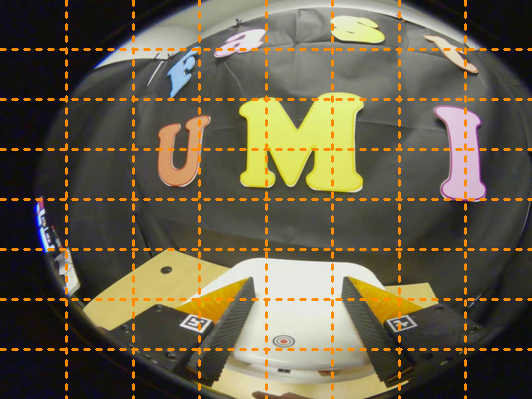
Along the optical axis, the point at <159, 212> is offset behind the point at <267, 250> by 168 millimeters.
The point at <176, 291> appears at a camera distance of 480 millimeters.
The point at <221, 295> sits 118 millimeters from the camera.
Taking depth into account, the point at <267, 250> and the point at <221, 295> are 435 millimeters apart.
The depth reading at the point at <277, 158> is 459 millimeters.
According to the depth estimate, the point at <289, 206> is 482 millimeters from the camera.
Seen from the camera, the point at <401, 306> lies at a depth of 65 millimeters.
